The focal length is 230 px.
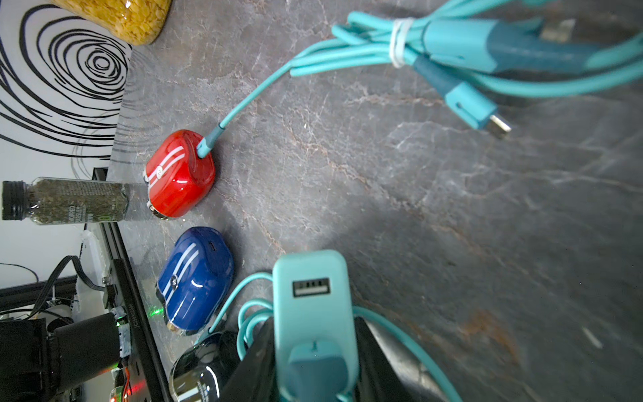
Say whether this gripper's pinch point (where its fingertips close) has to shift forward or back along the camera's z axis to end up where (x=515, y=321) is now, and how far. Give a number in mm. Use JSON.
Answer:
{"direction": "back", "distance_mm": 17}

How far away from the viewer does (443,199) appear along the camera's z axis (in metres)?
0.091

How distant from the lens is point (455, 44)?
0.066 meters

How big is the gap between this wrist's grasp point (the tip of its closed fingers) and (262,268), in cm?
7.0

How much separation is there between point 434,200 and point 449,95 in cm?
3.7

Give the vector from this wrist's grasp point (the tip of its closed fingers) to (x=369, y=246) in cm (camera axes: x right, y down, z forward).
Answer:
(2.6, -3.0, 1.4)

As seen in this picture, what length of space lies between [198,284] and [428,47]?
173mm

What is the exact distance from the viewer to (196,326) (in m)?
0.163

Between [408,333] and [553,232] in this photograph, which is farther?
[408,333]

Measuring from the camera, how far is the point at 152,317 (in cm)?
26.6

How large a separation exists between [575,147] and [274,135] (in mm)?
136

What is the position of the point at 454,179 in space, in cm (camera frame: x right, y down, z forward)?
(5.6, -0.8, 8.9)

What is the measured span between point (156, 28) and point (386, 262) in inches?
13.02

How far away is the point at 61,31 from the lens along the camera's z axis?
1.053ft

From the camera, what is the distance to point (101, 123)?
15.94 inches

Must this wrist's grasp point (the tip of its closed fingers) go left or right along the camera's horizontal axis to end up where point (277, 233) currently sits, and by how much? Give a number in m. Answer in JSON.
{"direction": "left", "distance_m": 0.024}

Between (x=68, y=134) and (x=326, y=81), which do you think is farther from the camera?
(x=68, y=134)

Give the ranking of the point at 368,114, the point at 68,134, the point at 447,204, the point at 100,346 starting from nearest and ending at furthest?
the point at 447,204, the point at 368,114, the point at 100,346, the point at 68,134

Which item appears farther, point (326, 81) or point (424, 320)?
point (326, 81)

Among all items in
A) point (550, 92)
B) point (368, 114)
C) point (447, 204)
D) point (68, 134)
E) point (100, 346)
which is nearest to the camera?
point (550, 92)

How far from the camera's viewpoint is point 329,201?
4.85 inches

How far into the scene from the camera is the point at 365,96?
112 millimetres

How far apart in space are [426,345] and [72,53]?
546 mm

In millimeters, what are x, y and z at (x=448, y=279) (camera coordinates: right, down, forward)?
(54, 30, 90)

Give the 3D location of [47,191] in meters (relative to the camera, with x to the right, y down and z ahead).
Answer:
(-0.314, -0.009, 0.265)

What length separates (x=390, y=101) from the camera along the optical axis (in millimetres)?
105

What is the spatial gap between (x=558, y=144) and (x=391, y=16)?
0.270 ft
